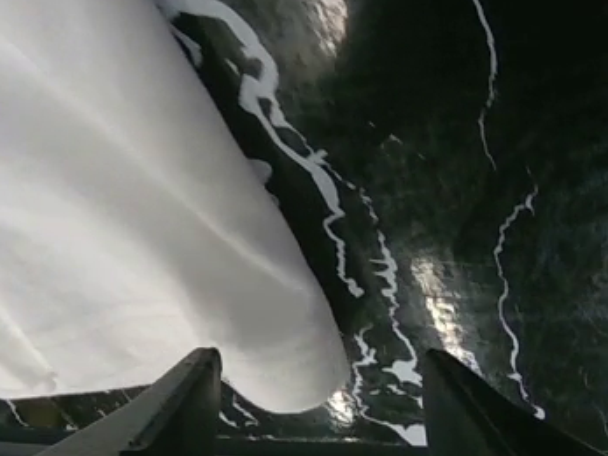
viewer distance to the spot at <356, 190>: 14.8 centimetres
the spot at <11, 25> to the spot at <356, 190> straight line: 7.7 centimetres
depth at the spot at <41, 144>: 15.8 centimetres
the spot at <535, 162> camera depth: 13.0 centimetres
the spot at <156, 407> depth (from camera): 10.5 centimetres
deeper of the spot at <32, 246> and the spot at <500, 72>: The spot at <32, 246>
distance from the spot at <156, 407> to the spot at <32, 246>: 9.2 centimetres
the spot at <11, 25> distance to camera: 14.2 centimetres
